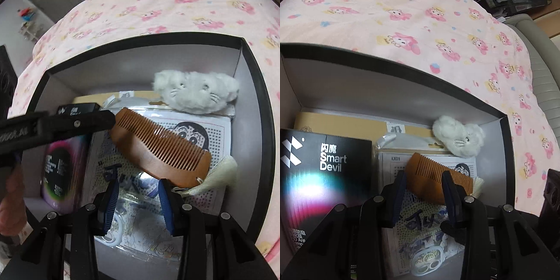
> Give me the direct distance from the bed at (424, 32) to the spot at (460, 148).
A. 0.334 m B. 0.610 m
A
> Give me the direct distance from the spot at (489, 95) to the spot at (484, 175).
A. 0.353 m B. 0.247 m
B
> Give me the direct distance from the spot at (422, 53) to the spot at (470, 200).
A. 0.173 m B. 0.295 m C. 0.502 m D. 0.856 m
B
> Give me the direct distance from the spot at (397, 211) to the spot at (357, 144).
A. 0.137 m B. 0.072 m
B
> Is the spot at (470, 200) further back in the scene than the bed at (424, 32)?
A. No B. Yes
A
